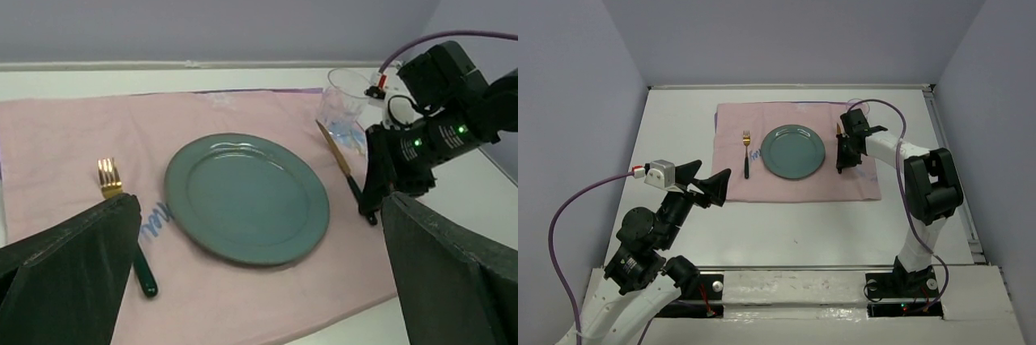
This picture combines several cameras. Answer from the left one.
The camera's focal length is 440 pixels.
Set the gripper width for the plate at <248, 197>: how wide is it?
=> Best guess: 221 mm.
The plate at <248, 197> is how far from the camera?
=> The plate at <248, 197> sits about 587 mm away.
